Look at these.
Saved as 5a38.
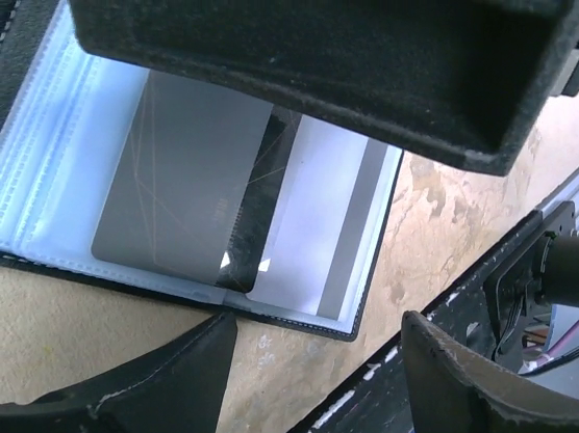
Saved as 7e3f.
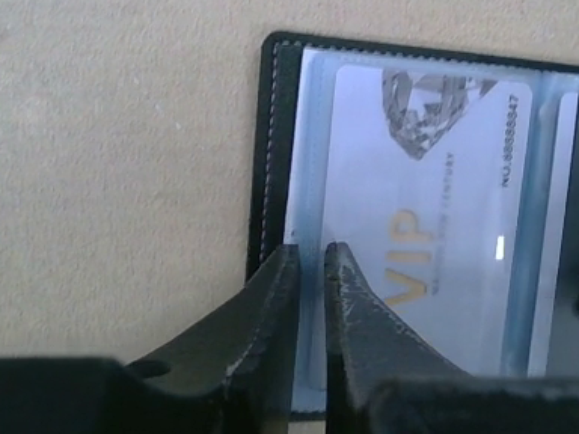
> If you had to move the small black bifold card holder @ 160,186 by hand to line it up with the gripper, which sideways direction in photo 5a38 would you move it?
right
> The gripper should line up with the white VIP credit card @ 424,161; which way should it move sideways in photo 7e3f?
right
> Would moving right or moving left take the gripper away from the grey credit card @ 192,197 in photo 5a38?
right
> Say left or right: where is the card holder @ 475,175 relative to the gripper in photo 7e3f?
right
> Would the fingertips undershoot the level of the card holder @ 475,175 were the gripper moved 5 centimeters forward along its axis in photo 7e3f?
no
